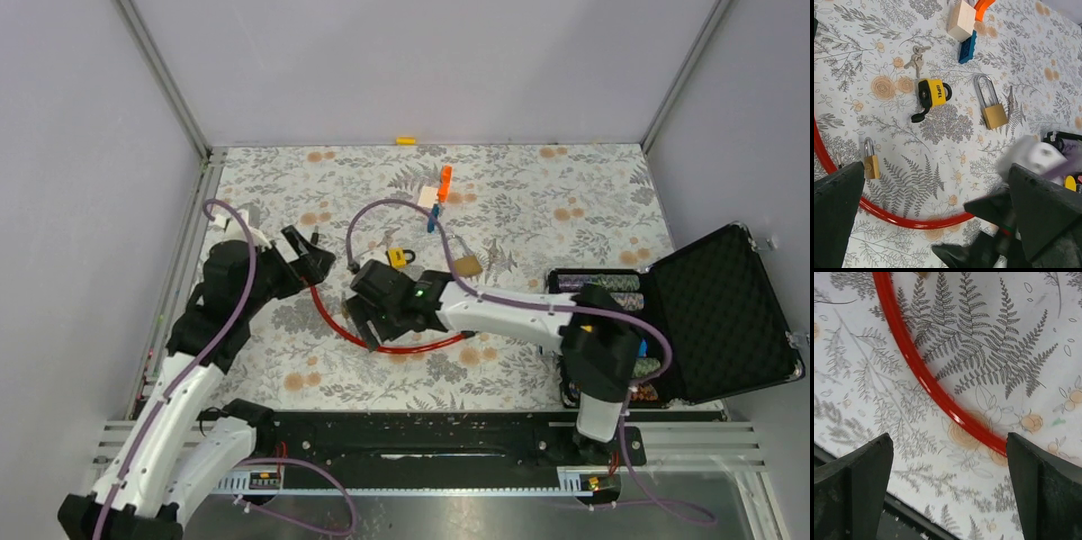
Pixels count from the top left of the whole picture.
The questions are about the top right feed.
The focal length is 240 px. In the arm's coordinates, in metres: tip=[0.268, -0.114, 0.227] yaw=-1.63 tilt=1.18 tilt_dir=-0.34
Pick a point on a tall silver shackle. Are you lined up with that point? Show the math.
Tall silver shackle: pixel (990, 106)
Going straight down, the gripper lands at: (846, 179)
Error right in the picture ≈ 0.280 m
Error up in the picture ≈ 0.161 m
Picture right, in the arm's axes = (cos(yaw), sin(yaw)) = (cos(-1.63), sin(-1.63)) = (-0.059, -0.998)
Picture up, in the arm's axes = (-sin(yaw), cos(yaw)) = (0.998, -0.059)
Move = error right × picture right + error up × picture up = 0.280 × (-0.059, -0.998) + 0.161 × (0.998, -0.059) = (0.144, -0.289) m
New position = tip + move = (0.268, -0.114) + (0.144, -0.289) = (0.412, -0.403) m
Length of the move = √(0.144² + (-0.289)²) = 0.323 m
Lined up (within 0.02 m)? 0.323 ≥ 0.02, so no
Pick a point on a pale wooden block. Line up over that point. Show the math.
Pale wooden block: pixel (961, 19)
Going straight down, the gripper lands at: (846, 179)
Error right in the picture ≈ 0.176 m
Error up in the picture ≈ 0.304 m
Picture right, in the arm's axes = (cos(yaw), sin(yaw)) = (cos(-1.63), sin(-1.63)) = (-0.059, -0.998)
Picture up, in the arm's axes = (-sin(yaw), cos(yaw)) = (0.998, -0.059)
Move = error right × picture right + error up × picture up = 0.176 × (-0.059, -0.998) + 0.304 × (0.998, -0.059) = (0.293, -0.194) m
New position = tip + move = (0.268, -0.114) + (0.293, -0.194) = (0.561, -0.308) m
Length of the move = √(0.293² + (-0.194)²) = 0.351 m
Lined up before the move (within 0.02 m)? 0.351 ≥ 0.02, so no
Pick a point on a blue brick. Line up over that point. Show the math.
Blue brick: pixel (967, 49)
Going straight down, the gripper lands at: (846, 179)
Error right in the picture ≈ 0.200 m
Error up in the picture ≈ 0.256 m
Picture right, in the arm's axes = (cos(yaw), sin(yaw)) = (cos(-1.63), sin(-1.63)) = (-0.059, -0.998)
Picture up, in the arm's axes = (-sin(yaw), cos(yaw)) = (0.998, -0.059)
Move = error right × picture right + error up × picture up = 0.200 × (-0.059, -0.998) + 0.256 × (0.998, -0.059) = (0.244, -0.215) m
New position = tip + move = (0.268, -0.114) + (0.244, -0.215) = (0.512, -0.329) m
Length of the move = √(0.244² + (-0.215)²) = 0.325 m
Lined up before the move (within 0.02 m)? 0.325 ≥ 0.02, so no
